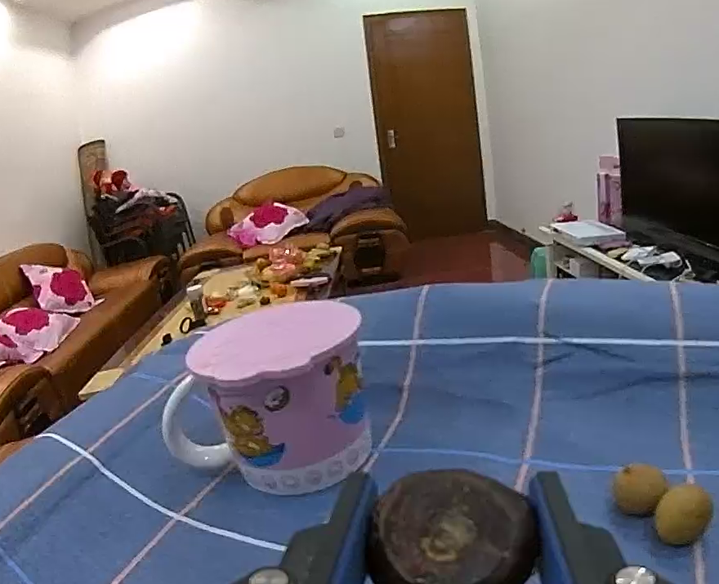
1. Of the two, the spot at (51, 183) and the spot at (180, 169), which one is farther back?
A) the spot at (51, 183)
B) the spot at (180, 169)
B) the spot at (180, 169)
2. Does the camera see the spot at (489, 151) from a shorter distance than the spot at (270, 551)?
A) Yes
B) No
B) No
3. Between the spot at (437, 132) and the spot at (230, 330), which is at greater depth?
A) the spot at (230, 330)
B) the spot at (437, 132)
B) the spot at (437, 132)
4. what depth is the spot at (691, 571) at
A) 0.2ft
B) 0.5ft
B) 0.5ft
